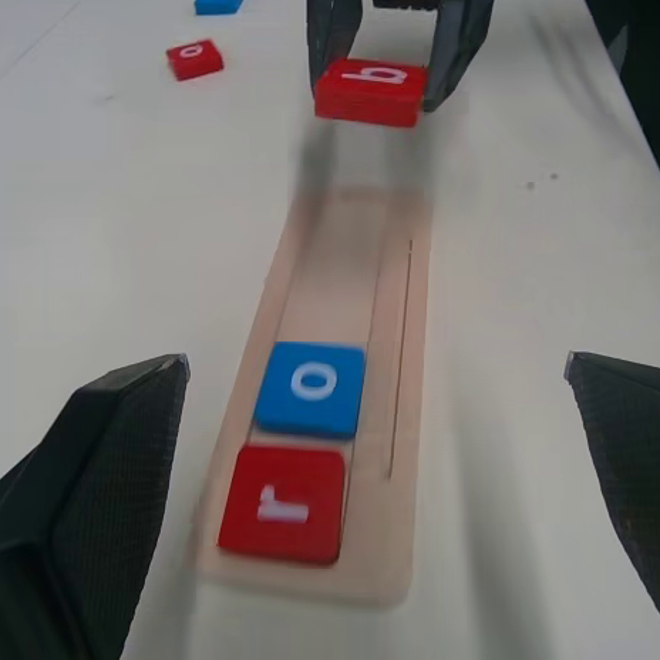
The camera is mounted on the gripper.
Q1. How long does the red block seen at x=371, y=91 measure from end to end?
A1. ~3.4 cm

